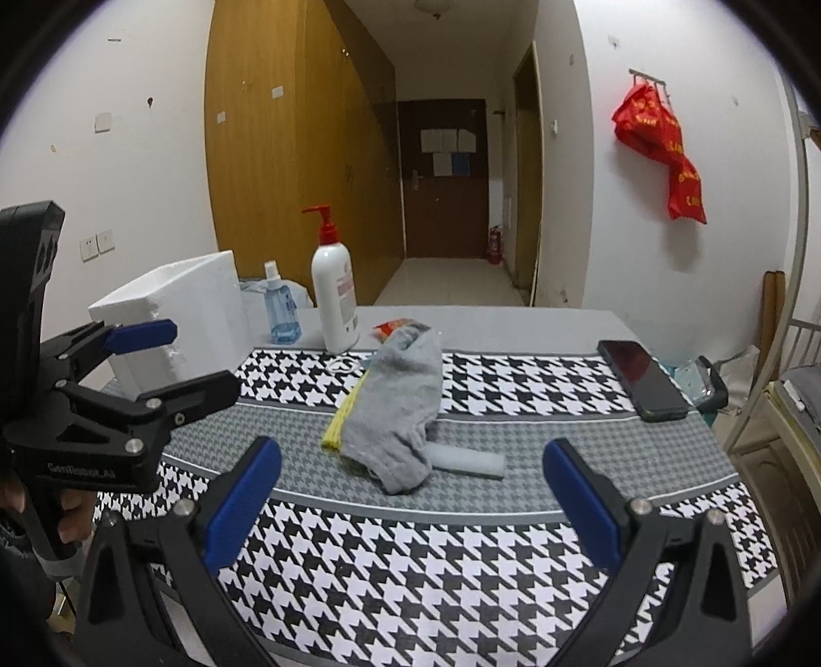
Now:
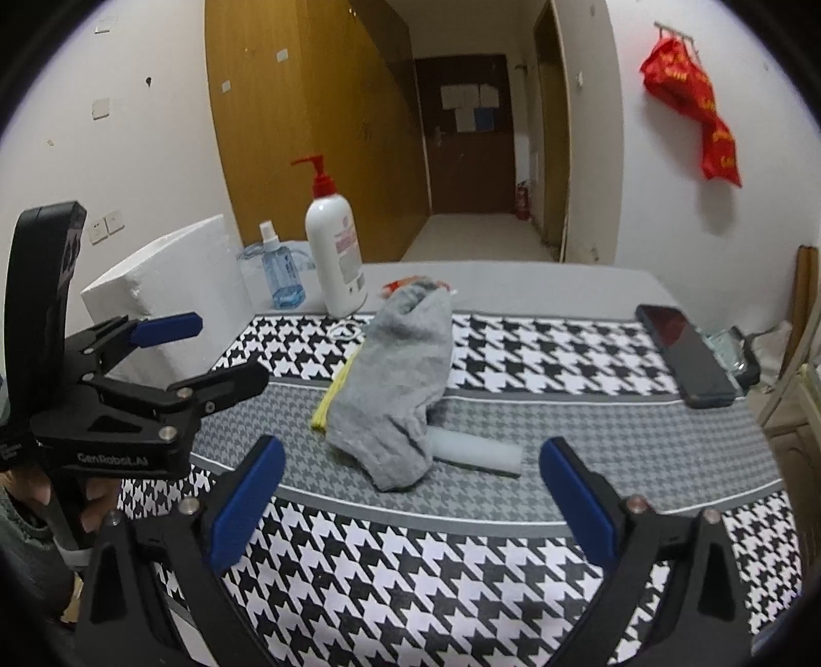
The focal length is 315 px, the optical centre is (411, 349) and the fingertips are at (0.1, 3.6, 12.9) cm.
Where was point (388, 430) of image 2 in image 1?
[394, 443]
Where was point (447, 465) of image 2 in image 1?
[442, 472]
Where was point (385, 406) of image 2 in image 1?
[390, 424]
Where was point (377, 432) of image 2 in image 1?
[385, 445]
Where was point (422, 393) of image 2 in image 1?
[421, 414]
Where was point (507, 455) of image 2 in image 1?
[492, 462]
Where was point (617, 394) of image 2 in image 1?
[580, 414]
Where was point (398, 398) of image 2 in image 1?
[401, 418]
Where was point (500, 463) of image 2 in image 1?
[487, 469]
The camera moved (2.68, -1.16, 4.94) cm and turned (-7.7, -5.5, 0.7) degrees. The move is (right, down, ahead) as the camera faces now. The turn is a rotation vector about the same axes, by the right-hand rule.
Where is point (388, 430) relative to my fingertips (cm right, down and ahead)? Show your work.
In image 1: (394, 443)
Lens distortion: small
Without the rotation = (394, 443) rotated by (7.7, 5.5, -0.7) degrees = (425, 398)
Shift in x = 425 - 388 = 37 px
Pixels from centre = 425 - 411 = 14 px
Depth = (focal length · move right - pixels from centre · move ahead) / shift = (315 · 2.68 - 14 · 4.94) / 37 = (844.2 - 69.16) / 37 = 775.04 / 37 = 20.9 cm
Right of the camera = (x - centre x) · depth / focal length = (388 - 411) · 20.9 / 315 = -1.5 cm
Down from the camera = (y - centre y) · depth / focal length = (430 - 349) · 20.9 / 315 = 5.4 cm
From the fingertips = (right, down, depth) - fingertips = (-1.5, 5.4, 20.9) - (0.1, 3.6, 12.9) = (-1.6, 1.8, 8.0) cm
Between the fingers? no
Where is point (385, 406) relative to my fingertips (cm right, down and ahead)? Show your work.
In image 1: (390, 424)
Lens distortion: small
Without the rotation = (390, 424) rotated by (7.7, 5.5, -0.7) degrees = (421, 380)
Shift in x = 421 - 385 = 36 px
Pixels from centre = 421 - 411 = 10 px
Depth = (focal length · move right - pixels from centre · move ahead) / shift = (315 · 2.68 - 10 · 4.94) / 36 = (844.2 - 49.4) / 36 = 794.8 / 36 = 22.1 cm
Right of the camera = (x - centre x) · depth / focal length = (385 - 411) · 22.1 / 315 = -1.8 cm
Down from the camera = (y - centre y) · depth / focal length = (406 - 349) · 22.1 / 315 = 4.0 cm
From the fingertips = (right, down, depth) - fingertips = (-1.8, 4.0, 22.1) - (0.1, 3.6, 12.9) = (-1.9, 0.4, 9.2) cm
Between the fingers? no
